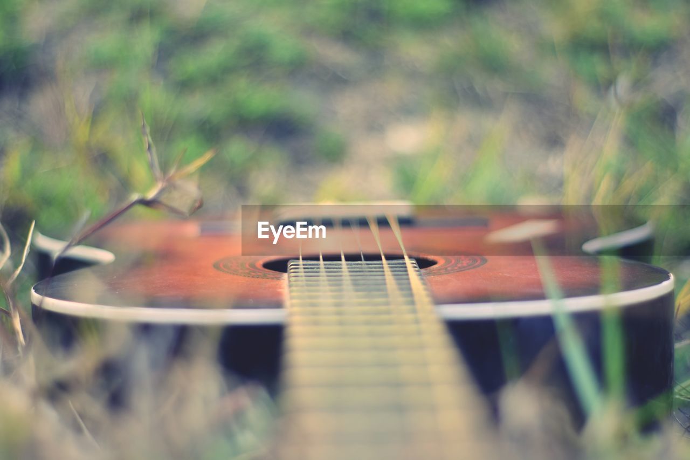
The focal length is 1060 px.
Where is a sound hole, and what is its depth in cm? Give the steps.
Location: (347, 257)
Edge pixels: (263, 262), (435, 261)
Span in pixels = √((435 − 263)² + (262 − 261)²) = 172 px
Actual span ≈ 9.8 cm
Distance = focal length × actual span ÷ span in pixels = 1060 × 9.8 ÷ 172 = 60.4 cm
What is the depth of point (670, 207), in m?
0.84
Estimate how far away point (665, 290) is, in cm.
49.3
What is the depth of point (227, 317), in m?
0.45
